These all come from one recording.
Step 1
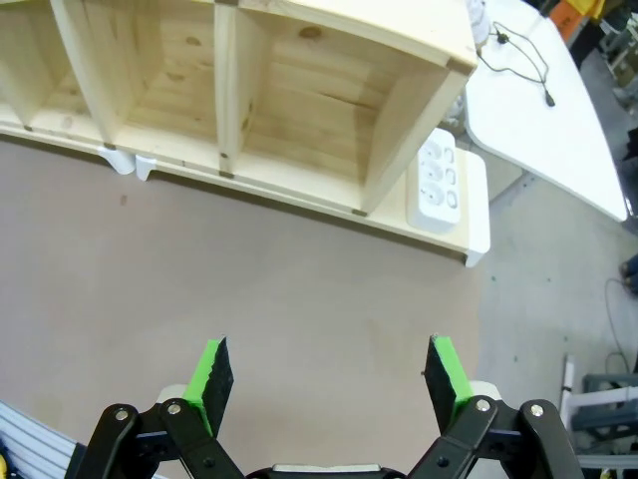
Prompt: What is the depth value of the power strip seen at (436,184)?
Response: 50.5 centimetres

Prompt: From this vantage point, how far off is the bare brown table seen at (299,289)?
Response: 49.9 centimetres

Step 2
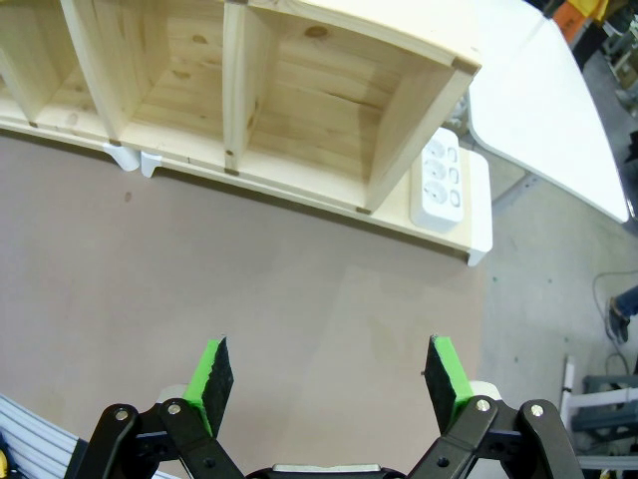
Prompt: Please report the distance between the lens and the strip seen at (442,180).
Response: 51.0 centimetres

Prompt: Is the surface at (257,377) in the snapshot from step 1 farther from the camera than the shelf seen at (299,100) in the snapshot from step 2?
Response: No

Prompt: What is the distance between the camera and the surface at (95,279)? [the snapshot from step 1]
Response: 43.9 centimetres

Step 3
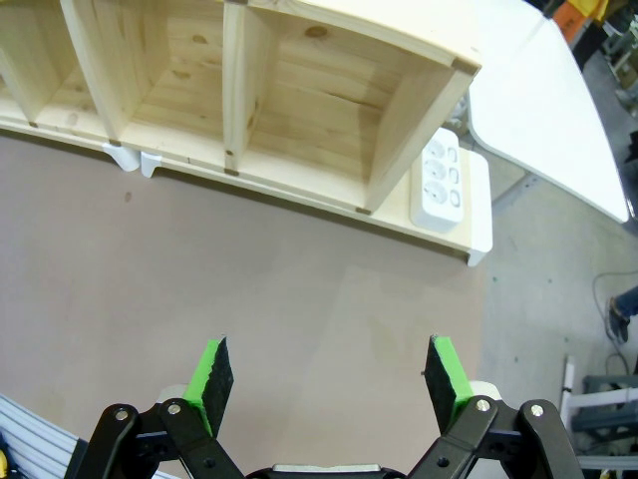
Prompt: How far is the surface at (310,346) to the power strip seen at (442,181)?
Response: 30.4 centimetres

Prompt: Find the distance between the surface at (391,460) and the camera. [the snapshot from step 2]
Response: 43.8 centimetres

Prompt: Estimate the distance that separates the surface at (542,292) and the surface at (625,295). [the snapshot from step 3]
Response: 74.1 centimetres

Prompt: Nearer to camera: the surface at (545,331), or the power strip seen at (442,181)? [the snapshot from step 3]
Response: The power strip seen at (442,181)

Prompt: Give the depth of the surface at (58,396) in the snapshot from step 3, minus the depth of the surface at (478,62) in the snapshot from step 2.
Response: 12.4 centimetres

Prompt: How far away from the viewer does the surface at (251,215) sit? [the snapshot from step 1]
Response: 52.3 centimetres

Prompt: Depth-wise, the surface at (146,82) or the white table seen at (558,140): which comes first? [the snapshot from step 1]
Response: The surface at (146,82)

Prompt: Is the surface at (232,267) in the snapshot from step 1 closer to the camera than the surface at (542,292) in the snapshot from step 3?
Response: Yes

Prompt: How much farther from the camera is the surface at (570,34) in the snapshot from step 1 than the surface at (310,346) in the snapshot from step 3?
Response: 103.4 centimetres

